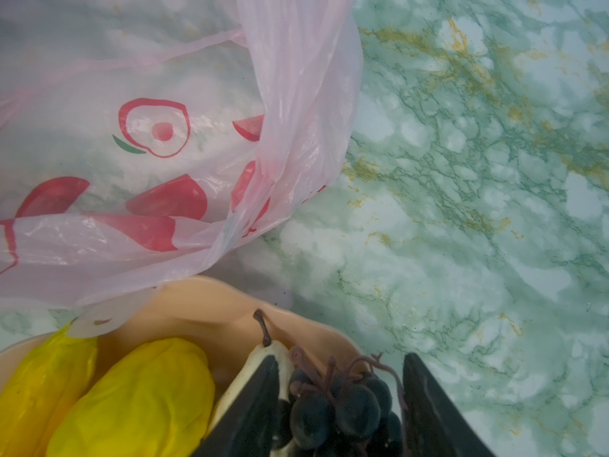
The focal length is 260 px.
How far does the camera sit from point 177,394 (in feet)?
0.457

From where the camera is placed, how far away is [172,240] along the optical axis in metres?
0.161

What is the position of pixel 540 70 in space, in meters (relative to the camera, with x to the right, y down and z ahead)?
(0.238, -0.150, 0.224)

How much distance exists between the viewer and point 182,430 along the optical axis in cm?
13.6

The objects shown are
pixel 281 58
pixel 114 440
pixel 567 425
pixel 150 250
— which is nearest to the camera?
pixel 281 58

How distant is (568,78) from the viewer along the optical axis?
223mm

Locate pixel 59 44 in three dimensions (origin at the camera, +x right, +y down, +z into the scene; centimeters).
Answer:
(-19.4, -13.9, 23.2)

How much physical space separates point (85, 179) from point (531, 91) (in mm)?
404

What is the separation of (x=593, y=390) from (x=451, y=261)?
176 mm

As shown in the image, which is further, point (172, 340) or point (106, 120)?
point (106, 120)

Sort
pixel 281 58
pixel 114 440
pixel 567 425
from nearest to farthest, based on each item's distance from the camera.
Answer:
pixel 281 58
pixel 114 440
pixel 567 425

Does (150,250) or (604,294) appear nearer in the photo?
(150,250)

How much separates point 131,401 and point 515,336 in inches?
11.01

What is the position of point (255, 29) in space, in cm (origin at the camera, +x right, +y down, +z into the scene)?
(-1.8, -7.4, 10.2)

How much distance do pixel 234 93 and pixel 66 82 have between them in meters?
0.128

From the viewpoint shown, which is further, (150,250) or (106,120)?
(106,120)

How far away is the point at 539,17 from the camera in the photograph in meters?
0.228

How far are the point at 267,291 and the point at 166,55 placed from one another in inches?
8.05

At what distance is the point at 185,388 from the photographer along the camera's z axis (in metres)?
0.143

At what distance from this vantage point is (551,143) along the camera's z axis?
0.718 ft

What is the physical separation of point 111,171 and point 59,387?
0.147 m

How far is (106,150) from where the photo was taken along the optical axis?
225mm

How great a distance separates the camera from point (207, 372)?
0.527 feet
